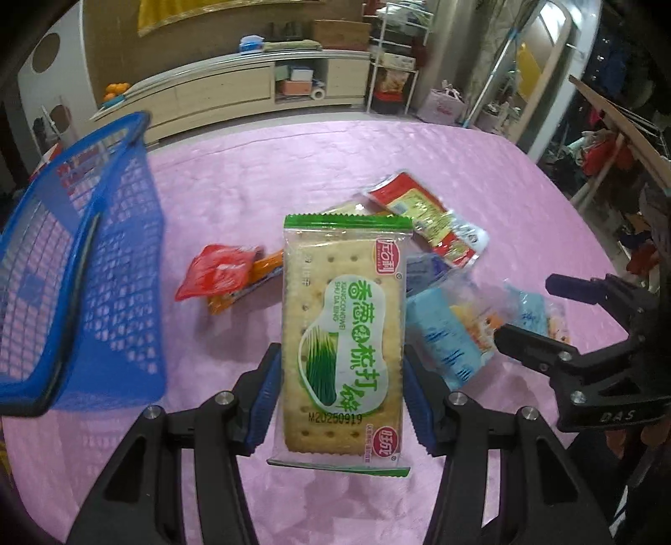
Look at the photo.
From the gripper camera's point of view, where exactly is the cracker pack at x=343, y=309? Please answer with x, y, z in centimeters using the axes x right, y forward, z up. [0.2, 11.1, -1.2]
